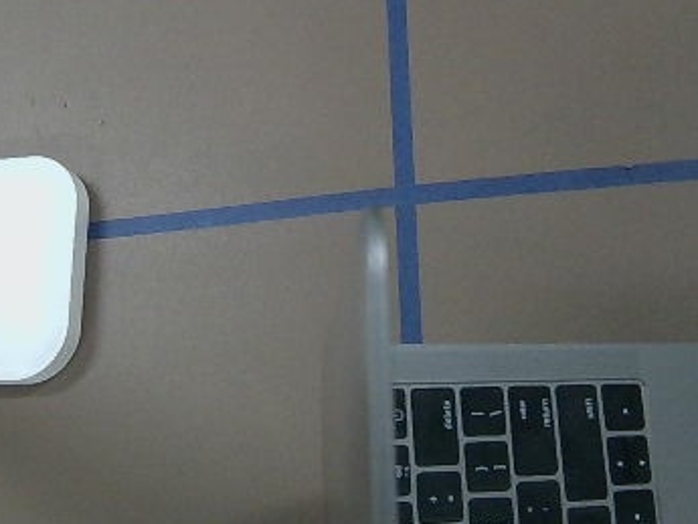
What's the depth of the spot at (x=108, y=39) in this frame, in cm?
About 52.0cm.
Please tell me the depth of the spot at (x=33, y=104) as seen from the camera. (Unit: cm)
About 52.0cm.
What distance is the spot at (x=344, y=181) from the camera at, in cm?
About 47.2cm.
